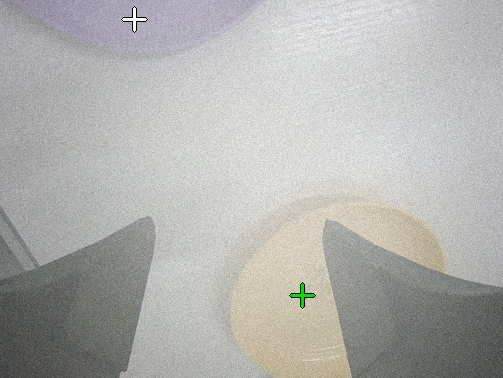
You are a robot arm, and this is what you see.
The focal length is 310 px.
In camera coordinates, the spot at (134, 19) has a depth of nineteen centimetres.
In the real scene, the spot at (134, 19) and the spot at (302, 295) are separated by twenty-six centimetres, point to point.
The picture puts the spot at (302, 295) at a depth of twenty-nine centimetres.
